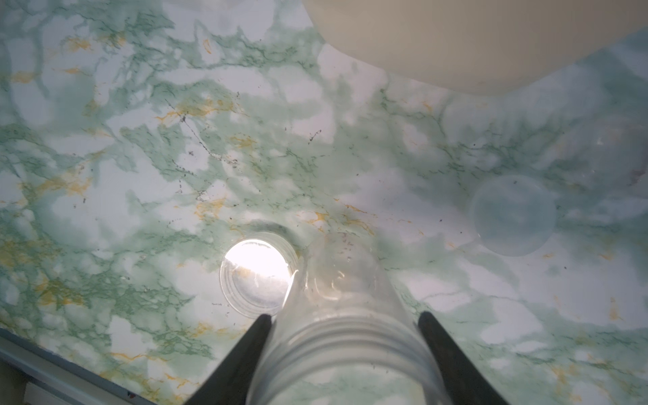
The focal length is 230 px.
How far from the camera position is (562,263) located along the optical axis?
0.176 meters

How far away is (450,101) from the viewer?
17.9 centimetres

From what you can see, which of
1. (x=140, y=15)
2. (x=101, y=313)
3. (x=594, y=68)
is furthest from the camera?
(x=101, y=313)

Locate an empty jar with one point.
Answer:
(336, 291)

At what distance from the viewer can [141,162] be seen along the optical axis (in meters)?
0.209

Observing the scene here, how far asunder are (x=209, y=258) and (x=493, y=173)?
252mm

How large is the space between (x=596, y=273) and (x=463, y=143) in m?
0.139

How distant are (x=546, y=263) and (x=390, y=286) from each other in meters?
0.121

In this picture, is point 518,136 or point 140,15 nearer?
point 518,136

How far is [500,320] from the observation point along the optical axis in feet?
0.602

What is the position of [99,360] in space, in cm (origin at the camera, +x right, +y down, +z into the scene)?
(-23.7, 15.1, 22.6)

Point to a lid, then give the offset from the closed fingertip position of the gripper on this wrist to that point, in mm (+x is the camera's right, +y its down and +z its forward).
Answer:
(513, 215), offset (135, -38, 79)

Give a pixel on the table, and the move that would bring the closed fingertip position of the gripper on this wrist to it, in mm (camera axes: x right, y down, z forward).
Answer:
(105, 176), offset (-220, -70, 119)

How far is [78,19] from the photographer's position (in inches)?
8.16

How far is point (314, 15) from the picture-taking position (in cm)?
18.5

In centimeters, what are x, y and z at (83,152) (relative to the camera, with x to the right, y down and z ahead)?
(-24.2, -4.1, 21.5)

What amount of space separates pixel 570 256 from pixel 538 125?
3.87 inches

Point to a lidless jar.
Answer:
(345, 353)

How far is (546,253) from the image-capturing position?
17.7 centimetres

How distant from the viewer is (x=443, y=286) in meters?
0.187

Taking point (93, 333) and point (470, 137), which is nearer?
point (470, 137)
